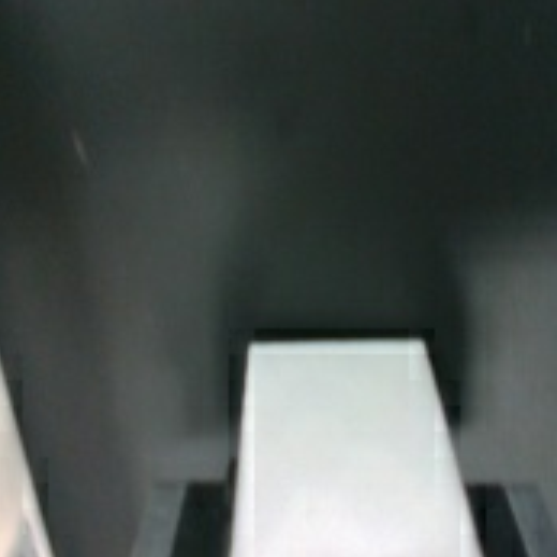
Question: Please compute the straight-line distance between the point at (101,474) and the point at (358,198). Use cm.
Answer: roughly 5.7 centimetres

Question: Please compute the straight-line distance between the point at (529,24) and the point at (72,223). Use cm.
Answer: roughly 7.7 centimetres

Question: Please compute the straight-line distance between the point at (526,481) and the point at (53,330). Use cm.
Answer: roughly 9.0 centimetres

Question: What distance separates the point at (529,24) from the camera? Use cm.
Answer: roughly 7.7 centimetres

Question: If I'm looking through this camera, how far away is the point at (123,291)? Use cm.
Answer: roughly 9.1 centimetres

